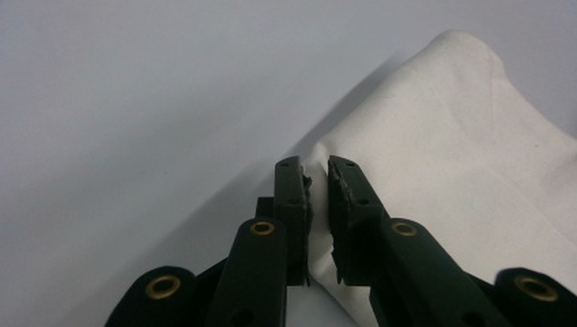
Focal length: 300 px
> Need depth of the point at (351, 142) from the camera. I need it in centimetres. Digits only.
9.1
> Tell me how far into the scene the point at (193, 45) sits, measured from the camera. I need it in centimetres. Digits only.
15.7
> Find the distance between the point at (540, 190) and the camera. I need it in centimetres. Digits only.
10.2
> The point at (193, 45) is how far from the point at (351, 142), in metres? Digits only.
0.112
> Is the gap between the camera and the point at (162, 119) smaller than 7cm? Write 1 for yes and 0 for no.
0
